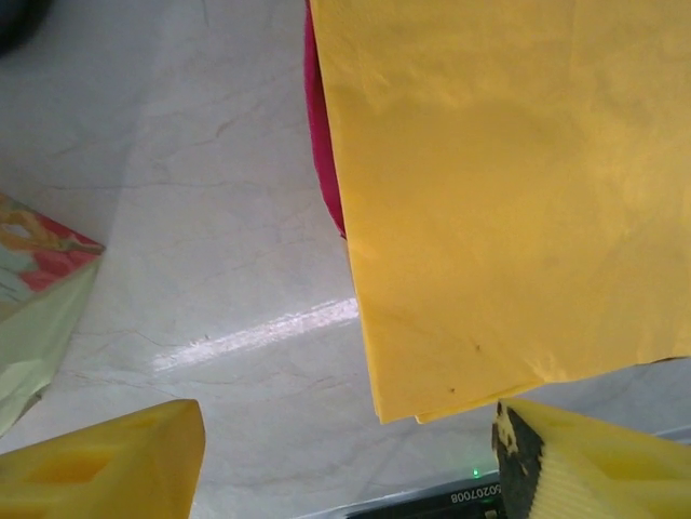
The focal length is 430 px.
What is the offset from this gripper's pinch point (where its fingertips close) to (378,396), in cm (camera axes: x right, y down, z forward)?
(1.3, 1.5, 6.4)

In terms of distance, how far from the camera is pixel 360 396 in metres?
0.25

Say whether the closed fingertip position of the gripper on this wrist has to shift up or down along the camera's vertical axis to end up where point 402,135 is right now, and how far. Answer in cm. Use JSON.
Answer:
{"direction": "up", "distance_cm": 7.8}

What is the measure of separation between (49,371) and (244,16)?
20.5 centimetres

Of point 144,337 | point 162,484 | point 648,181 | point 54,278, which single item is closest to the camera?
point 162,484

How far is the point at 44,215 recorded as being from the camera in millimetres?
214

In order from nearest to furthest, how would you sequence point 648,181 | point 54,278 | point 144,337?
1. point 648,181
2. point 54,278
3. point 144,337

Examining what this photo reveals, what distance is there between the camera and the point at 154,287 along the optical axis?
226 millimetres

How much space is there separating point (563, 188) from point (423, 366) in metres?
0.08

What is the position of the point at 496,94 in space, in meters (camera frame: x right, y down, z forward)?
(0.052, -0.055, 0.141)

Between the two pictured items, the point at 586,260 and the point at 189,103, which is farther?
the point at 189,103

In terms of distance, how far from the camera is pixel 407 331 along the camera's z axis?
15.8 cm

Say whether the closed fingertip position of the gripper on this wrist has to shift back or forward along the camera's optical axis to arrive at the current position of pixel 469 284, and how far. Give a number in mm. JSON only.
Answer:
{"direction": "forward", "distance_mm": 67}

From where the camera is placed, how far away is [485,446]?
0.849 feet

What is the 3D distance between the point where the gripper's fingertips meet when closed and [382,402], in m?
0.07

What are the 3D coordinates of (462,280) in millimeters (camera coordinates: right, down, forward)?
(46, 7, 160)

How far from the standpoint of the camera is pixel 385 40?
135mm

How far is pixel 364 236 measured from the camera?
0.15 meters

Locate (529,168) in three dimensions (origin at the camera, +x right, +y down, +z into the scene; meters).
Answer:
(0.066, -0.033, 0.148)

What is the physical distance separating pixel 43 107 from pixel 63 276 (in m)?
0.08

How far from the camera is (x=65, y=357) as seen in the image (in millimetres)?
242

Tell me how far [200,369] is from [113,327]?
53 mm

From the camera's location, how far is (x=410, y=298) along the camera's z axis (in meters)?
0.16

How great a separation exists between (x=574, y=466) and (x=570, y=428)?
13mm

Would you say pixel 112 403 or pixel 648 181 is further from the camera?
pixel 112 403

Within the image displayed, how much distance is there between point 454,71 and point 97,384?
250 mm
